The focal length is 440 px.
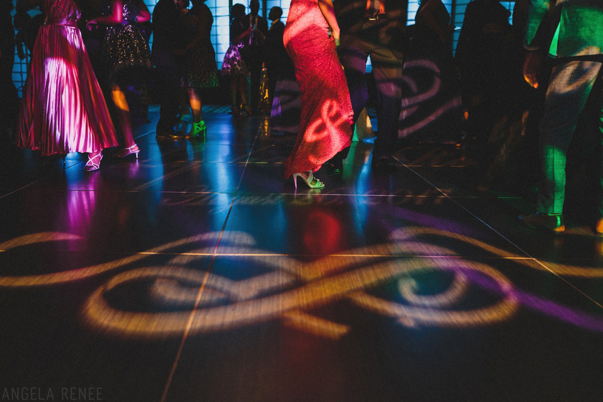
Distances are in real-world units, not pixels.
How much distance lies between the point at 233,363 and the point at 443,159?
9.55 ft

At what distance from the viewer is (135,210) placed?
6.62 feet

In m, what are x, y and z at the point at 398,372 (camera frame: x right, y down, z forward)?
(0.20, 0.36, 0.92)

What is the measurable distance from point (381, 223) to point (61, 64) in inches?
85.8

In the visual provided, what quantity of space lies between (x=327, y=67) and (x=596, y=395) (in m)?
1.87

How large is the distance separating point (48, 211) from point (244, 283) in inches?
46.1

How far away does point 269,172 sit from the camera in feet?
9.57

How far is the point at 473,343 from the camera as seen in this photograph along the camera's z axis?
103cm

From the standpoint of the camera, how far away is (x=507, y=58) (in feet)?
9.93

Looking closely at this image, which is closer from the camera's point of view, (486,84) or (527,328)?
(527,328)

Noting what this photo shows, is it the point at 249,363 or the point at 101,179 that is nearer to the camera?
the point at 249,363

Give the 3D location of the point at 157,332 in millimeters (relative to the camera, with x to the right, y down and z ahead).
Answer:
(-339, 308, 1041)

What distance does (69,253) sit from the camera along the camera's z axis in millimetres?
1499

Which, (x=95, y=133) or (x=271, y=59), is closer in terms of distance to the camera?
(x=95, y=133)

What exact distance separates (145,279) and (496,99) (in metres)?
2.32

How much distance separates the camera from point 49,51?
2.66 meters

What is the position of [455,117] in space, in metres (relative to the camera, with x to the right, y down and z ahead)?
(1.41, -0.76, 4.05)

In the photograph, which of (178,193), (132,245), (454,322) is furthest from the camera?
(178,193)

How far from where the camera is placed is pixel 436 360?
97 cm

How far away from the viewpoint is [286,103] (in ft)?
16.4

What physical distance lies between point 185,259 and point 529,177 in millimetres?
1855

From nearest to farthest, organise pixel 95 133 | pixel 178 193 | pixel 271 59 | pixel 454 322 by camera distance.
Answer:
pixel 454 322, pixel 178 193, pixel 95 133, pixel 271 59

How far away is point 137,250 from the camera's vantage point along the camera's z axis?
1.55 meters
